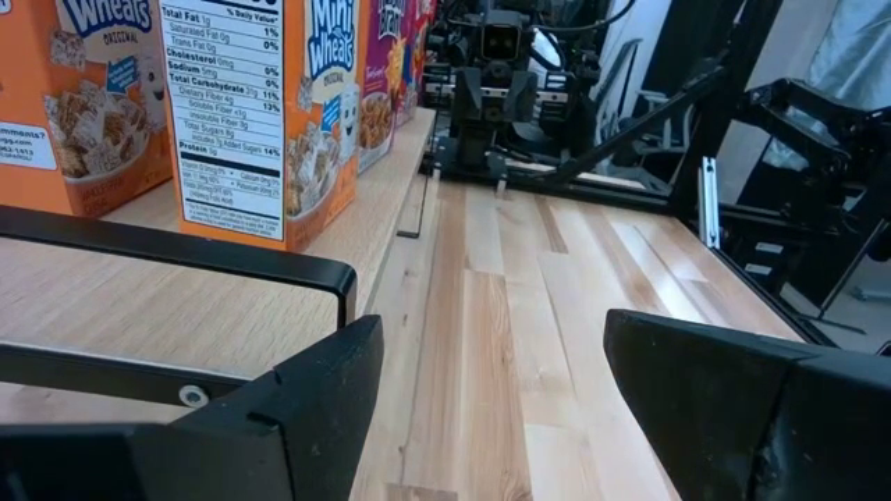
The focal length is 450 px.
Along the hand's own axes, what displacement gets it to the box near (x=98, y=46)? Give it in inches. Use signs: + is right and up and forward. (-5.0, 2.7, 2.5)
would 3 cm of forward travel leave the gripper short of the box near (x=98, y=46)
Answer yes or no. Yes.
